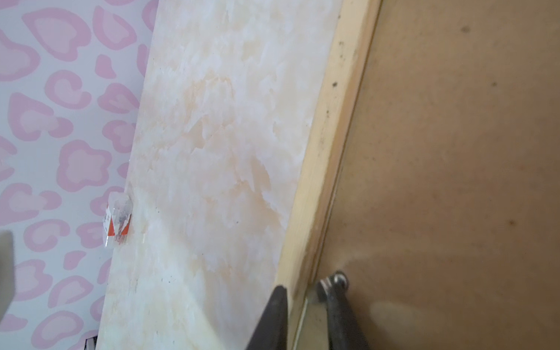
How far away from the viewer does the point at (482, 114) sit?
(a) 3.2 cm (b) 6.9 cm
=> b
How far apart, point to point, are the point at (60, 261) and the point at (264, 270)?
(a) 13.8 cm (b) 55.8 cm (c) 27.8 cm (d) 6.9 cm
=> b
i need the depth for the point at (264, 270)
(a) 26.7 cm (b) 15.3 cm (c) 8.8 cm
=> b
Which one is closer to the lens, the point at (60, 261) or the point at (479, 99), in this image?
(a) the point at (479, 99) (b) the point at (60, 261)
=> a
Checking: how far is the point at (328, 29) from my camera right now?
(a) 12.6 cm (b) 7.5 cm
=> a
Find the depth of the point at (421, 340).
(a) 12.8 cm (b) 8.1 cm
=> b
